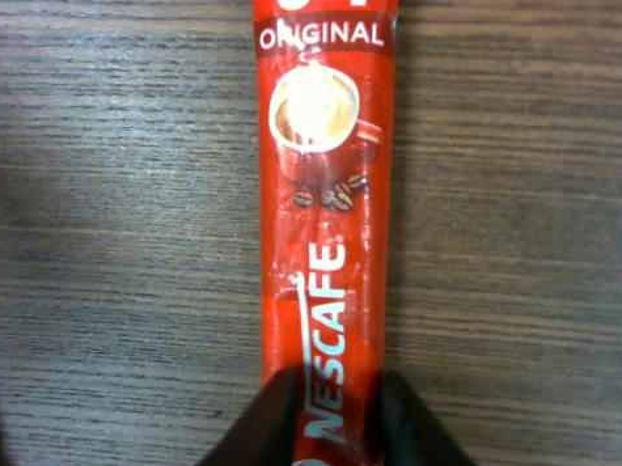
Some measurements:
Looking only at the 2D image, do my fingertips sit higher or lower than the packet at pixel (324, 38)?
lower
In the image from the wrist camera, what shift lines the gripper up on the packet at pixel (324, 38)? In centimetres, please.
left by 0.3cm, then up by 7.2cm
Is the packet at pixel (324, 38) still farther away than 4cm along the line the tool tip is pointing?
no
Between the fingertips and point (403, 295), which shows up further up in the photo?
point (403, 295)
